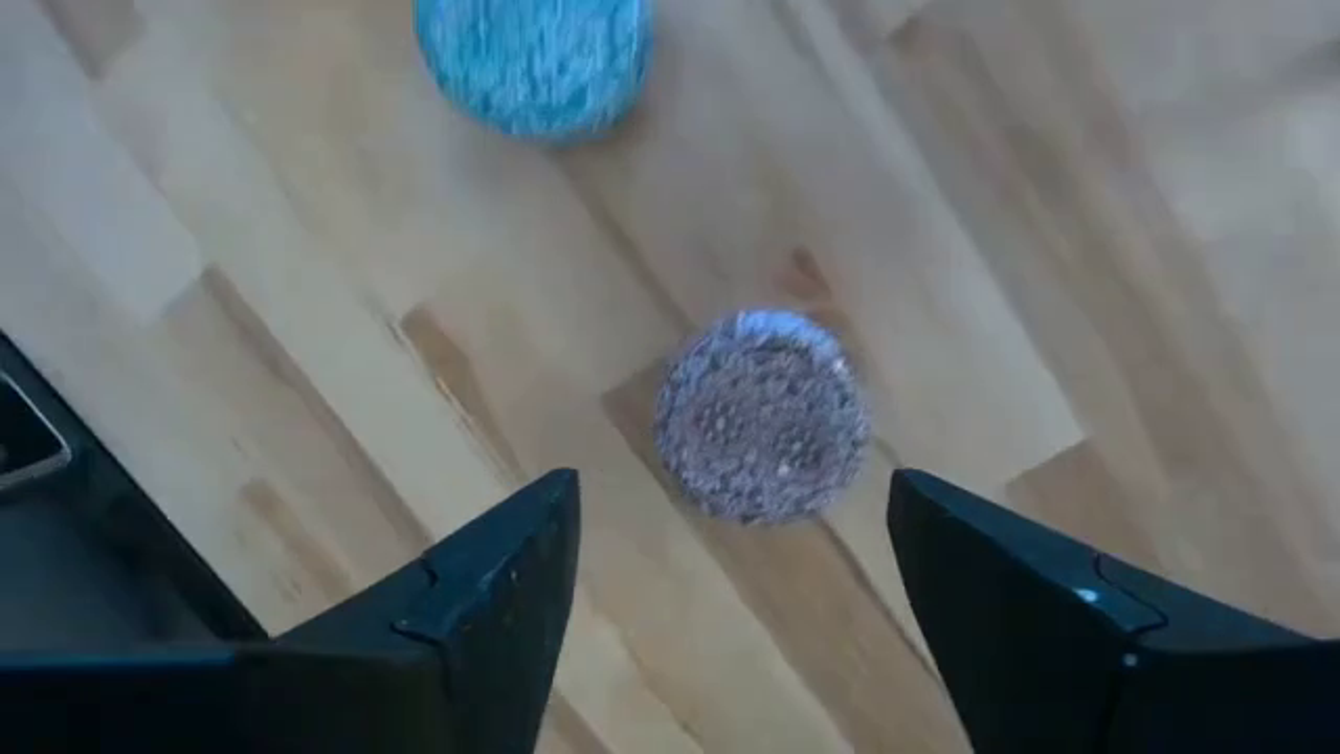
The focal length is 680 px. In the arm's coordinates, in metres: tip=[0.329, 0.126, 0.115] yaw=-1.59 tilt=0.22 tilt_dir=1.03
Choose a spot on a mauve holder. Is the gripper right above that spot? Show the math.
Mauve holder: at (763, 413)
Spot straight below the gripper: (778, 373)
Gap right in the image ≈ -0.004 m
Gap up in the image ≈ -0.012 m
Image right, in the arm's axes = (cos(yaw), sin(yaw)) = (cos(-1.59), sin(-1.59)) = (-0.019, -1.000)
Image up, in the arm's axes = (-sin(yaw), cos(yaw)) = (1.000, -0.019)
Move = gap right × image right + gap up × image up = -0.004 × (-0.019, -1.000) + (-0.012) × (1.000, -0.019) = (-0.012, 0.004) m
Target = tip + move = (0.329, 0.126) + (-0.012, 0.004) = (0.317, 0.130) m
Distance to move = √((-0.012)² + 0.004²) = 0.013 m
Lined up (within 0.02 m)? 0.013 < 0.02, so yes
